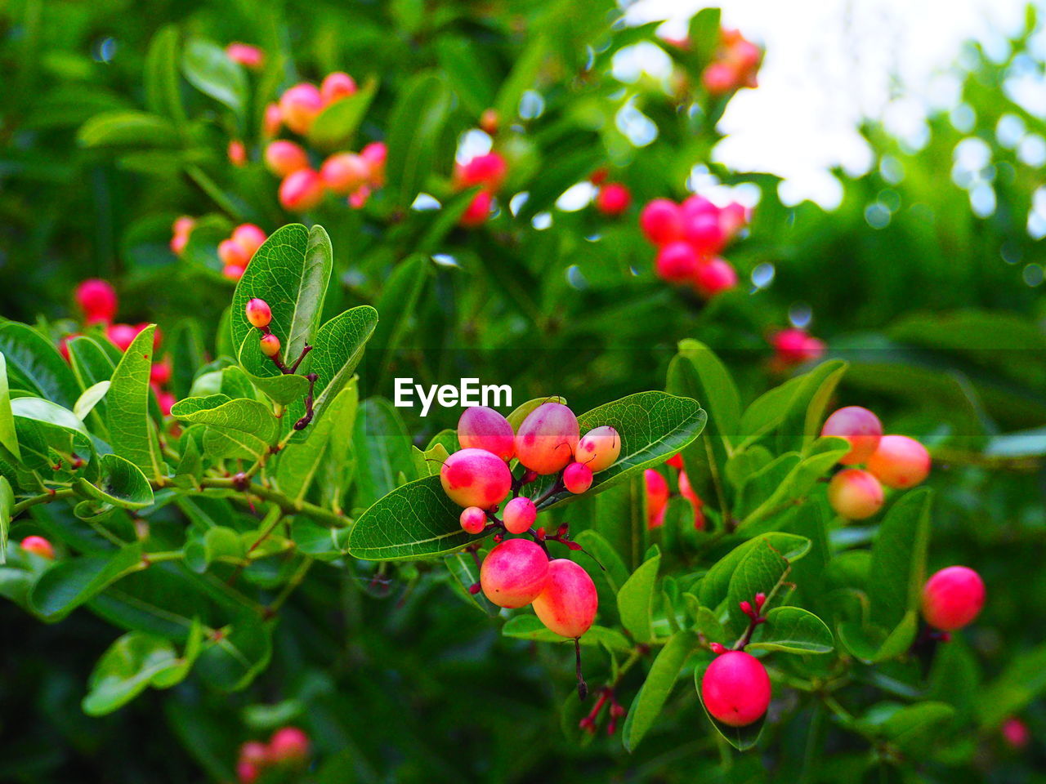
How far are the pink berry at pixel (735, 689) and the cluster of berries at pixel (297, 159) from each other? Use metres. ~0.272 m
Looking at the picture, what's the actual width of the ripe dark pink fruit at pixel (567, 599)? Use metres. Around 0.016 m, I'd say.
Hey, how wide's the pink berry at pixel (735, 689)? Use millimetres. Roughly 17 mm.
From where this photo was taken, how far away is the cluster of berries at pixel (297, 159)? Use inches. 20.0 in, roughly.
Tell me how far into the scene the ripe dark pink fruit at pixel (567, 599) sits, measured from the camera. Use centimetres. Depth: 32.7 cm.
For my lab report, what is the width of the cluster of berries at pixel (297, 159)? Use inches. Around 1.7 in across.
